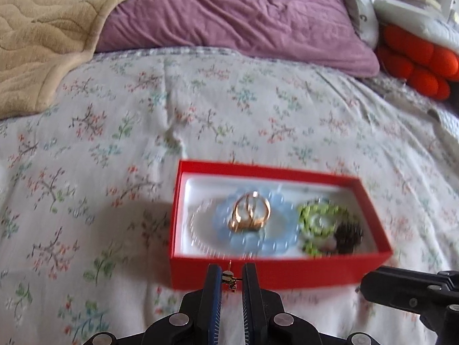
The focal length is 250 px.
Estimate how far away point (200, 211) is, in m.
0.198
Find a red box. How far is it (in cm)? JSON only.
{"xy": [277, 273], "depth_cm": 17.2}
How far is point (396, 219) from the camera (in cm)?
27.8
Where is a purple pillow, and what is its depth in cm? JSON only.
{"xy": [288, 18], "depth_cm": 51.7}
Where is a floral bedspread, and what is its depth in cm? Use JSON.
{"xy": [68, 190], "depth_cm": 22.5}
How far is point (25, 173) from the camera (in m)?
0.237
